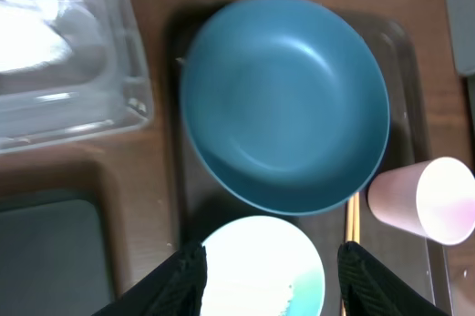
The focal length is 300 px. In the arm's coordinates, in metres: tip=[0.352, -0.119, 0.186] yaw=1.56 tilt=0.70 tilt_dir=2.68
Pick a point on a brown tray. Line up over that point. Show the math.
Brown tray: pixel (207, 207)
Where the gripper would land: (198, 219)
Gap right in the image ≈ 0.007 m
Gap up in the image ≈ 0.011 m
Image right, in the arm's axes = (cos(yaw), sin(yaw)) = (cos(1.56), sin(1.56)) = (0.011, 1.000)
Image up, in the arm's axes = (-sin(yaw), cos(yaw)) = (-1.000, 0.011)
Move = gap right × image right + gap up × image up = 0.007 × (0.011, 1.000) + 0.011 × (-1.000, 0.011) = (-0.011, 0.007) m
Target = tip + move = (0.352, -0.119) + (-0.011, 0.007) = (0.341, -0.112) m
Distance to move = √((-0.011)² + 0.007²) = 0.013 m
Already lined up (within 0.02 m)? 0.013 < 0.02, so yes
